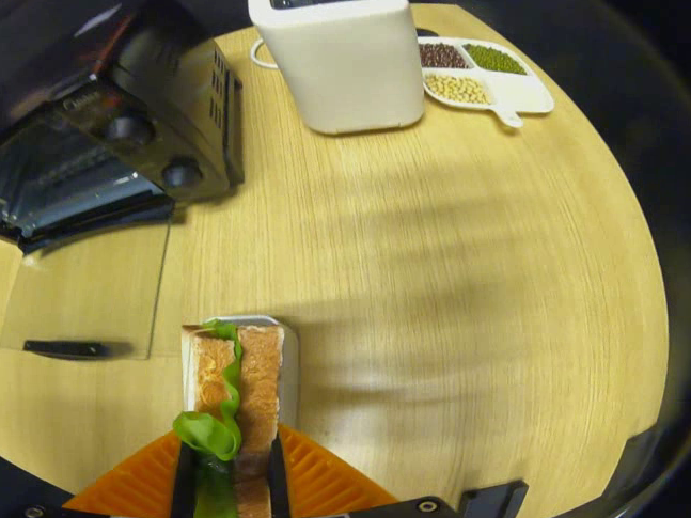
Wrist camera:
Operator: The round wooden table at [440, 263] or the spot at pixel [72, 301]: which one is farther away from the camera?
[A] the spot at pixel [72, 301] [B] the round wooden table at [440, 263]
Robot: [A] the spot at pixel [72, 301]
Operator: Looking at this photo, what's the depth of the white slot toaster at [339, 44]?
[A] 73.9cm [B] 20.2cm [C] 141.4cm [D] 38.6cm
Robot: [B] 20.2cm
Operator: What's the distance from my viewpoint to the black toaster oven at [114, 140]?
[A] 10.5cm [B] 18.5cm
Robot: [B] 18.5cm
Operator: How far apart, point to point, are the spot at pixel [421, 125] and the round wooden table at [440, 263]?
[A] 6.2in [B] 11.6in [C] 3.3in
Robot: [A] 6.2in
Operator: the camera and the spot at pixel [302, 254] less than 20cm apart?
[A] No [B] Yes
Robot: [A] No
